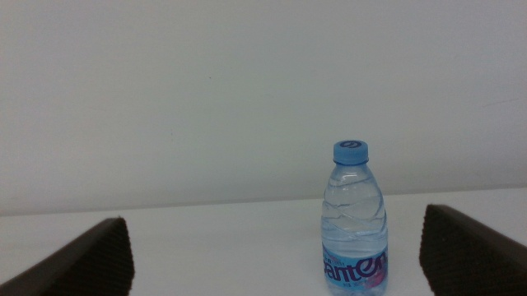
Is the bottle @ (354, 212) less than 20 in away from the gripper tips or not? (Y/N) Y.
